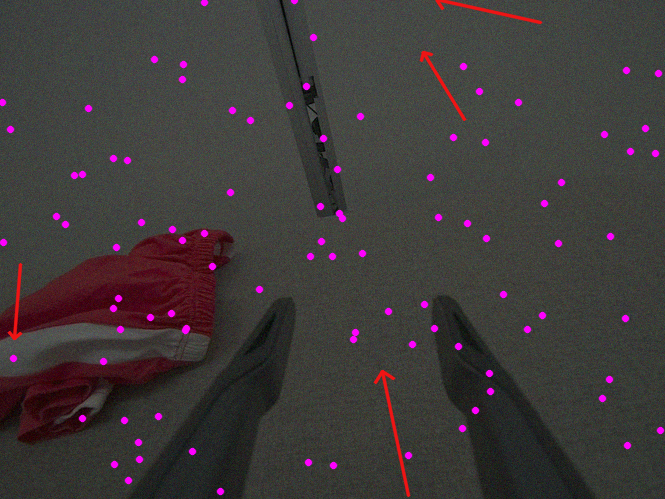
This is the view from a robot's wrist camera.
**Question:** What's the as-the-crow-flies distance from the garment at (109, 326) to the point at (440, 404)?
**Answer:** 20.3 cm

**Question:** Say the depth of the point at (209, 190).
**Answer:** 73.9 cm

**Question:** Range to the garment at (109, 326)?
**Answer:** 21.6 cm

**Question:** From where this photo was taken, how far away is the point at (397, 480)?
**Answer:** 15.1 cm

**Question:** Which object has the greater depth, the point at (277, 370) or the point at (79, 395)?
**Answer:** the point at (79, 395)

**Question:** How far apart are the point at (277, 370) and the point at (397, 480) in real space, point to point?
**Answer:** 11.2 cm

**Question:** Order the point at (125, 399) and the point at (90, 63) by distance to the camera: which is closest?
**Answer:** the point at (125, 399)

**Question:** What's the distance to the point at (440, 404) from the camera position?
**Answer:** 17.7 cm

